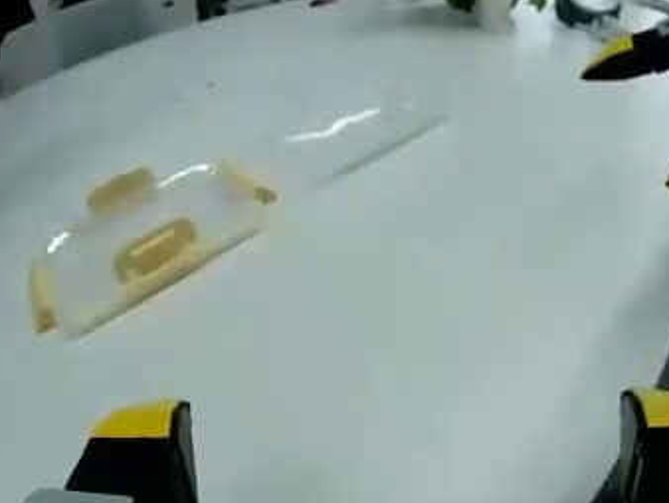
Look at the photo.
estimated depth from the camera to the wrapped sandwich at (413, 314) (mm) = not in frame
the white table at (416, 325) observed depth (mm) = 221
